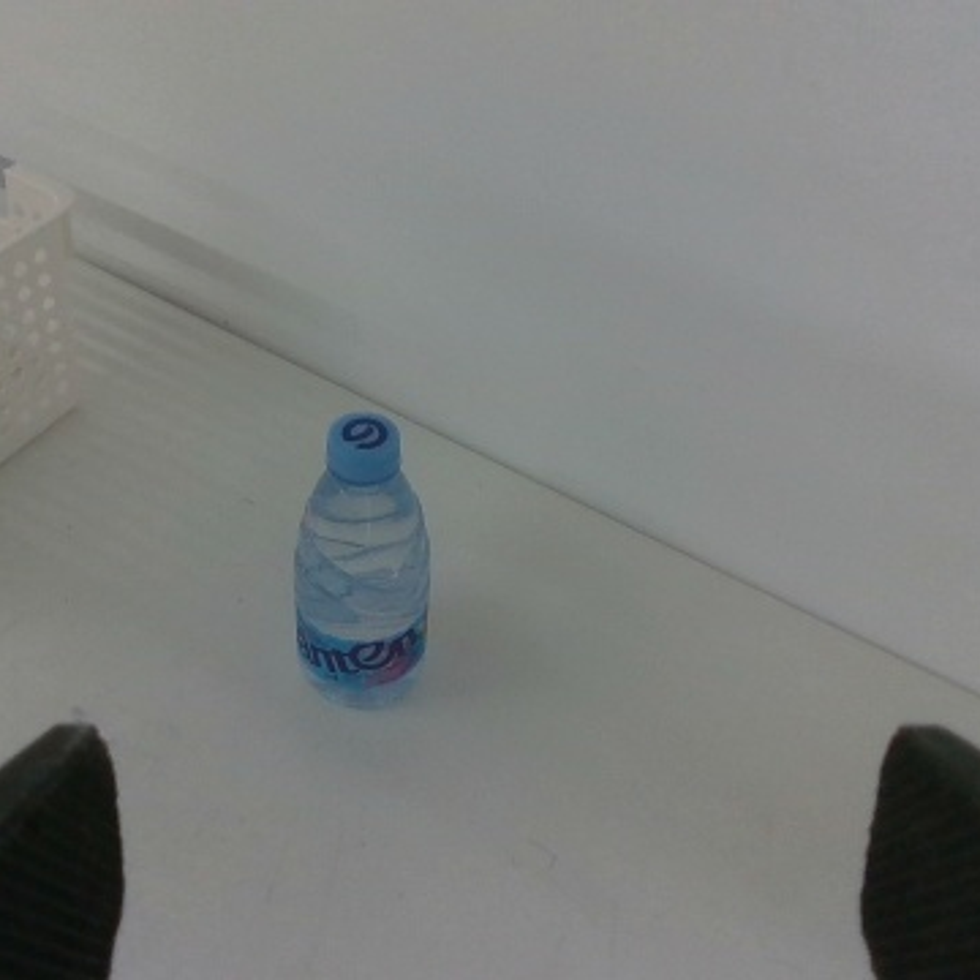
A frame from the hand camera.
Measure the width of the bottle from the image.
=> 6.1 centimeters
